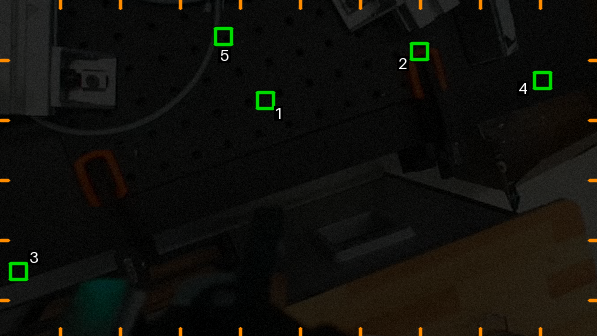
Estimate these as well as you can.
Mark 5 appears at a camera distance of 53.3cm.
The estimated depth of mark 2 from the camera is 55.5cm.
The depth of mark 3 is 53.8cm.
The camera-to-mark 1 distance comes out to 54.5cm.
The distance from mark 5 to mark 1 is 6.1cm.
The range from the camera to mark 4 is 60.0cm.
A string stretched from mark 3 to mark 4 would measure 48.4cm.
